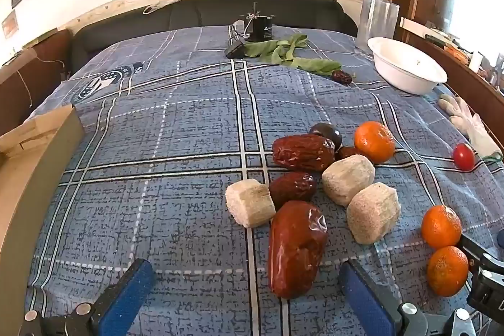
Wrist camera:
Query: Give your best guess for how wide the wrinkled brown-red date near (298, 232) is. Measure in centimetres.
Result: It measures about 2.5 cm.
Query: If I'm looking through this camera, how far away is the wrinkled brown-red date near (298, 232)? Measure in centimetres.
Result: 9.5 cm or so.
